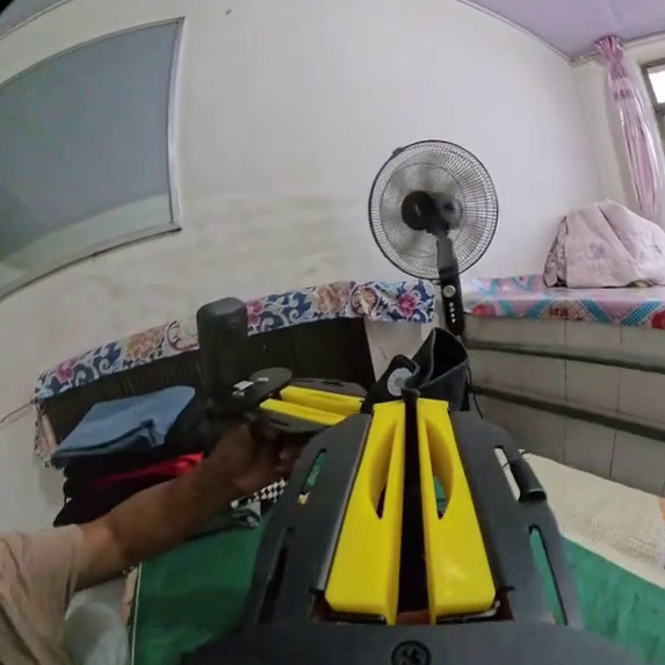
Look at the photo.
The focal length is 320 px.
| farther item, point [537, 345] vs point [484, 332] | point [484, 332] |
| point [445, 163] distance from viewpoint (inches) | 39.8 |
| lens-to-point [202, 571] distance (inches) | 22.9 |
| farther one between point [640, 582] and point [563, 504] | point [563, 504] |
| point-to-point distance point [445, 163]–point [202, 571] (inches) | 52.9 |
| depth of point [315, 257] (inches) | 57.1 |
